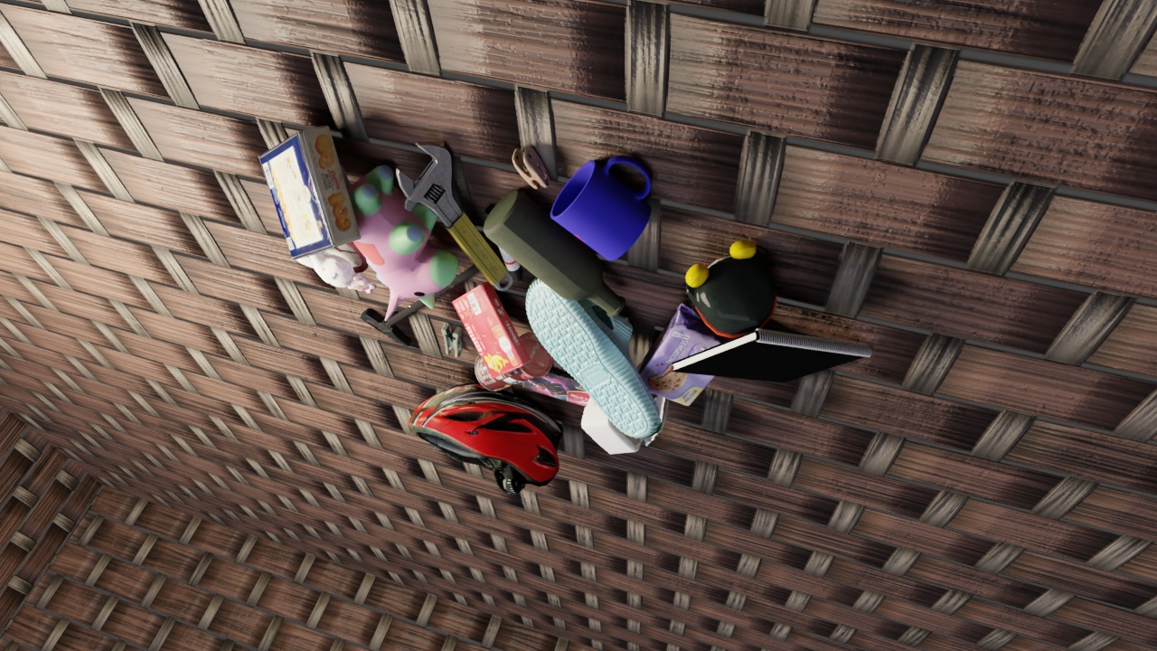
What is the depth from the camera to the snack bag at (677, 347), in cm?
113.7
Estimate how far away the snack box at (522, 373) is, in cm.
130.4
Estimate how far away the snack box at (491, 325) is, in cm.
123.0
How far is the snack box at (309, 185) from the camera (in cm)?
105.2
